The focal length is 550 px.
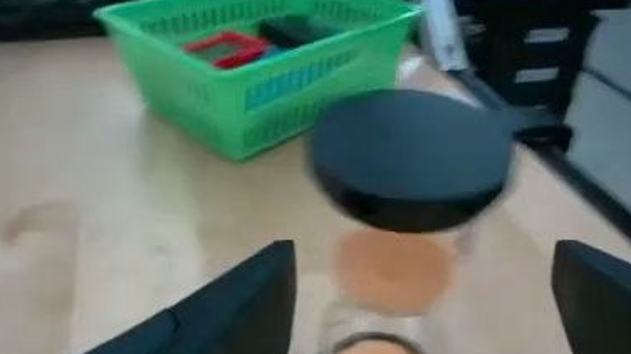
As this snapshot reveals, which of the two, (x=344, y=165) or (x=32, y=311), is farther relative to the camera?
(x=32, y=311)

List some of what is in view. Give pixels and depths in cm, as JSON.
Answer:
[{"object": "hourglass", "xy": [401, 267], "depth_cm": 12.2}]

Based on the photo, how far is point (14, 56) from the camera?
0.385m

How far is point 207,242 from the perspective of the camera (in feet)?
0.766

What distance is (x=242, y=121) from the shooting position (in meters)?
0.262

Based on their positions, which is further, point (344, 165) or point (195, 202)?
point (195, 202)

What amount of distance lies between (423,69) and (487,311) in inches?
8.73

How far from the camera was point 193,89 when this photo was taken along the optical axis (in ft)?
0.867

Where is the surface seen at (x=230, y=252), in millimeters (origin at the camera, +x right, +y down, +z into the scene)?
(-34, 31, 228)

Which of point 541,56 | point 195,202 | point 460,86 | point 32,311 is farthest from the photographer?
point 541,56

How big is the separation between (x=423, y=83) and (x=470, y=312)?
0.665 feet

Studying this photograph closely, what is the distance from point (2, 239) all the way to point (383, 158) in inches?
7.47

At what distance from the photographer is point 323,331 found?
19.5cm

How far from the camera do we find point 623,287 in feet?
0.255

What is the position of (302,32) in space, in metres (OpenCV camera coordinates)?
(-0.007, -0.093, 0.349)

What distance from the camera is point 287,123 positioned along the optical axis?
28.7cm

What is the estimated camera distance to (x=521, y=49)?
505 millimetres

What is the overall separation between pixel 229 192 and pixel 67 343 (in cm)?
9.6
